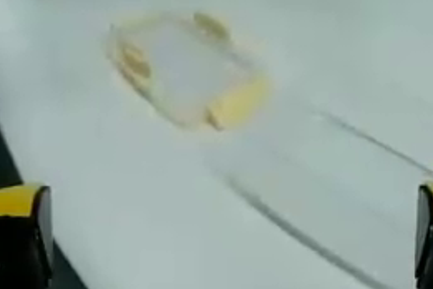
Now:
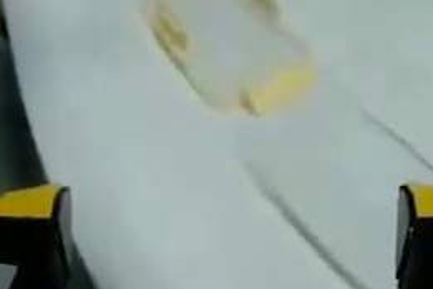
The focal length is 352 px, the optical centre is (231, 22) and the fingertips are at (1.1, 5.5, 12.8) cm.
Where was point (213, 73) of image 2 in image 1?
[176, 97]
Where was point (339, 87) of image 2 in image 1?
[297, 97]
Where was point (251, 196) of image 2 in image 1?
[228, 201]
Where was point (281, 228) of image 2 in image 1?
[265, 229]
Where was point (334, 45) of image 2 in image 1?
[288, 62]
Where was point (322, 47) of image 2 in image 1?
[277, 65]
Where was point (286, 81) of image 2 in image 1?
[246, 98]
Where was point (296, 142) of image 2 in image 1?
[263, 148]
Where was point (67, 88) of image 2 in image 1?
[42, 125]
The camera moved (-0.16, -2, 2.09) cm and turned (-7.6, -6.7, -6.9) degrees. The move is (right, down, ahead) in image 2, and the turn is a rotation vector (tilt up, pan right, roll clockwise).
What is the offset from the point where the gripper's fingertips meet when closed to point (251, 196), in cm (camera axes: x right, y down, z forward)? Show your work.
Match in image 1: (228, 201)
Lens distortion: large, but it mostly cancels out here
Corrected for the turn = (228, 201) rotated by (7.6, 6.7, 6.9) degrees = (251, 147)
Disparity in y = 147 - 196 = -49 px
Pixels from centre = 147 - 22 = 125 px
Depth = (focal length * move down - pixels from centre * move ahead) / disparity = (352 * (-2) - 125 * 2.09) / (-49) = (-704 - 261.25) / (-49) = -965.25 / (-49) = 19.7 cm
Right of the camera: about 1.2 cm
Down from the camera: about 10.7 cm
Offset = (right, down, depth) - fingertips = (1.2, 10.7, 19.7) - (1.1, 5.5, 12.8) = (0.1, 5.2, 6.9) cm
Between the fingers? no
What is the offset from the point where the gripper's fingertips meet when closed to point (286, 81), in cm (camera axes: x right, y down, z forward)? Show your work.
Match in image 1: (246, 98)
Lens distortion: small
Corrected for the turn = (246, 98) rotated by (7.6, 6.7, 6.9) degrees = (280, 55)
Disparity in y = 55 - 81 = -26 px
Pixels from centre = 55 - 22 = 33 px
Depth = (focal length * move down - pixels from centre * move ahead) / disparity = (352 * (-2) - 33 * 2.09) / (-26) = (-704 - 68.97) / (-26) = -772.97 / (-26) = 29.7 cm
Right of the camera: about 4.8 cm
Down from the camera: about 5.1 cm
Offset = (right, down, depth) - fingertips = (4.8, 5.1, 29.7) - (1.1, 5.5, 12.8) = (3.7, -0.4, 16.9) cm
Between the fingers? no
